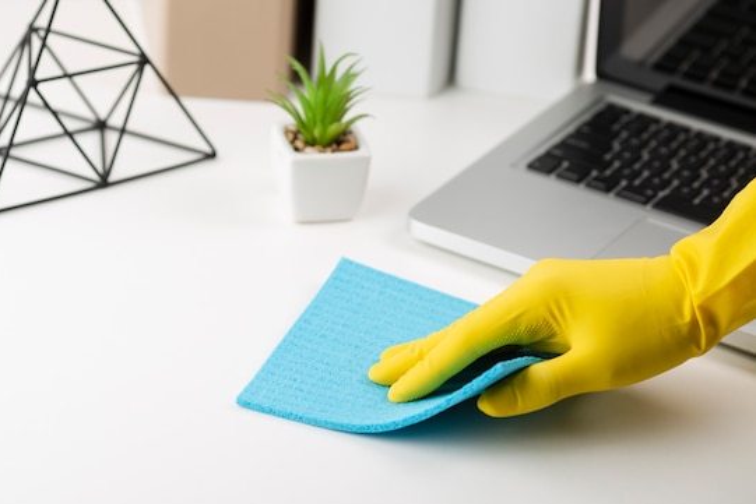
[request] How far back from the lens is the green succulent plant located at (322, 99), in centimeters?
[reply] roughly 130.6 cm
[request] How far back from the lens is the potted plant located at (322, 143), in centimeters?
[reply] roughly 131.4 cm
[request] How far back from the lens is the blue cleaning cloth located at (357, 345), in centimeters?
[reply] roughly 120.3 cm
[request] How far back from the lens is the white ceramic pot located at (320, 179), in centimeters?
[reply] roughly 130.9 cm
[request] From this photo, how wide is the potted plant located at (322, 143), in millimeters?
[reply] roughly 66 mm
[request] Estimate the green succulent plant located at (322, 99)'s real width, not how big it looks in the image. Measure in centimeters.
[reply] roughly 6.8 cm
